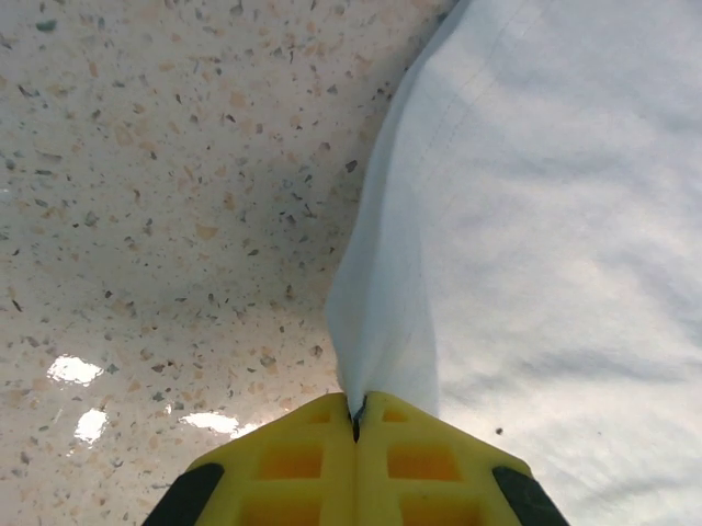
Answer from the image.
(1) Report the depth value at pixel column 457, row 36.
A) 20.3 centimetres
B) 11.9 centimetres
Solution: B
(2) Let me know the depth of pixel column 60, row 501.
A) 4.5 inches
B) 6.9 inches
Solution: A
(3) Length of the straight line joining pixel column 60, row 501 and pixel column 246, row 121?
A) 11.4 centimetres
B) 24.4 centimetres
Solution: A
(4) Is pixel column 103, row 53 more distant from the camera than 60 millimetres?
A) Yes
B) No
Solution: A
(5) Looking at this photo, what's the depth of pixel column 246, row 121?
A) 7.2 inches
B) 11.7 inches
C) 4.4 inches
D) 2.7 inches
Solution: C
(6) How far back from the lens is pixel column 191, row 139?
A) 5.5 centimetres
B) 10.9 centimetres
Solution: B
